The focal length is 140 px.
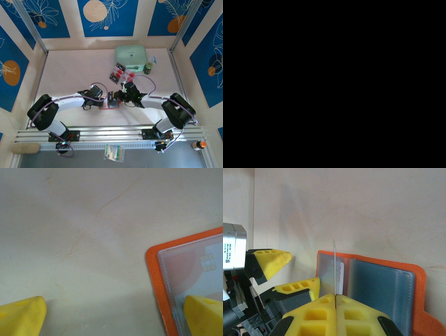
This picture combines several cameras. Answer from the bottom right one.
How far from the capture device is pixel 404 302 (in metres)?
0.11

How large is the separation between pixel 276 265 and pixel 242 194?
1.644 ft

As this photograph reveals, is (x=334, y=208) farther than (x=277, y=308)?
Yes

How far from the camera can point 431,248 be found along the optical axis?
9.9 cm

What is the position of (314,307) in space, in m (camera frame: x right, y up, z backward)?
(-0.010, -0.029, -0.072)

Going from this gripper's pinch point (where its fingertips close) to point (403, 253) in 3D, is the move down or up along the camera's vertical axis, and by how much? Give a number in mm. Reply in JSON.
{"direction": "up", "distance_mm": 32}

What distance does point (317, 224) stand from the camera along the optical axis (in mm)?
210

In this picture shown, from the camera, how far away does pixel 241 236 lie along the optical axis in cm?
14.2

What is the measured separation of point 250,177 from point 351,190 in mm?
614

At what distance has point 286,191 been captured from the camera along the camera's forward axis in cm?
30.0

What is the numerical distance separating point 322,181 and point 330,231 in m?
0.08

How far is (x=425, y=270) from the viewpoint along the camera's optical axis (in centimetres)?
10.2

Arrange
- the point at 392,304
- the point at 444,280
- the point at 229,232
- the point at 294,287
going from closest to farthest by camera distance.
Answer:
1. the point at 444,280
2. the point at 392,304
3. the point at 229,232
4. the point at 294,287

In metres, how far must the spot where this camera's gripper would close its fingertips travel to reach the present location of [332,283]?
0.08

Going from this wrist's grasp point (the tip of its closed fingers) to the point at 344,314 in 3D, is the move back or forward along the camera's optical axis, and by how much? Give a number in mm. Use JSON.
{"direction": "back", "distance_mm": 26}

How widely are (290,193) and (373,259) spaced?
0.24 metres

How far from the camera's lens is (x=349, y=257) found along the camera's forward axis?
158mm

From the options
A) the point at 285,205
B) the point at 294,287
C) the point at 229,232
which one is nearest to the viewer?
the point at 229,232

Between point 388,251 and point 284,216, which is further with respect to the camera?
point 284,216

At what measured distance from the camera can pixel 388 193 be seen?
0.406 feet

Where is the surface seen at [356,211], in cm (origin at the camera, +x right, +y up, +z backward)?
(2.5, 4.4, -15.2)

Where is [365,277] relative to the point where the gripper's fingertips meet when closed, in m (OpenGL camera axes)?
(0.031, 0.009, -0.043)

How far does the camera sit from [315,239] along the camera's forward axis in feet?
0.70

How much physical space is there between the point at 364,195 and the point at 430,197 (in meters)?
0.06

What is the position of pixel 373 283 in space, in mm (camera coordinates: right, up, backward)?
(38, -29, -129)

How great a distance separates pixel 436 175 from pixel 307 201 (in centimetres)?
18.1

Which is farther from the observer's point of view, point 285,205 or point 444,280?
point 285,205
